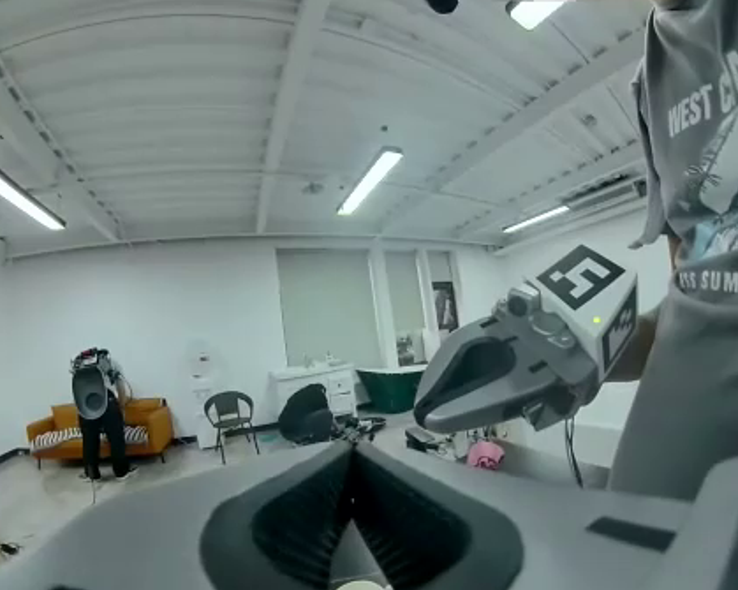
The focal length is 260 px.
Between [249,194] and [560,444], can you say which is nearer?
[560,444]

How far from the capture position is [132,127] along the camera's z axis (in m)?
1.354

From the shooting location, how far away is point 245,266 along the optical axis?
338.7cm

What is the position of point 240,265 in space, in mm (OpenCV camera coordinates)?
(-1733, -427, 3358)

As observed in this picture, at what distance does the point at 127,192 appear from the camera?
2014 millimetres

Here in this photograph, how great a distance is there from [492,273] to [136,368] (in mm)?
6542

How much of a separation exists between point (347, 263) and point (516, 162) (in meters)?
2.709

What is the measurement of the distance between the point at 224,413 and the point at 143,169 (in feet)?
8.636

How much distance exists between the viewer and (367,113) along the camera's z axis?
1.892 meters

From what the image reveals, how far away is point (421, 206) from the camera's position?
3430 mm

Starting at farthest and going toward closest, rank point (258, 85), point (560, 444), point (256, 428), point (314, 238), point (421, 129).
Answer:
point (314, 238)
point (256, 428)
point (421, 129)
point (258, 85)
point (560, 444)

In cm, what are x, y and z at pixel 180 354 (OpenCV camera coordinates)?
(-235.7, 72.6, 281.1)

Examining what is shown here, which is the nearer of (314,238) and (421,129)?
(421,129)

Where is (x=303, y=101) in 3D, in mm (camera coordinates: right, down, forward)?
(-442, -1402, 1660)

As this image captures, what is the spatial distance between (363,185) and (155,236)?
266.3cm

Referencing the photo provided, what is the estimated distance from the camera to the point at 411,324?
4.607 meters

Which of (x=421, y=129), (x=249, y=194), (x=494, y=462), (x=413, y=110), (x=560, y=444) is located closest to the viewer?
(x=494, y=462)

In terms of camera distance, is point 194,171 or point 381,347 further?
point 381,347

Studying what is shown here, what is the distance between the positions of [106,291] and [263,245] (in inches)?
87.02

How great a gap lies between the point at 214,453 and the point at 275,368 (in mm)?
1315

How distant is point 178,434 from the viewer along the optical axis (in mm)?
2605

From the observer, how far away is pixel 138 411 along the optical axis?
227.1cm

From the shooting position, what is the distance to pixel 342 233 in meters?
3.902
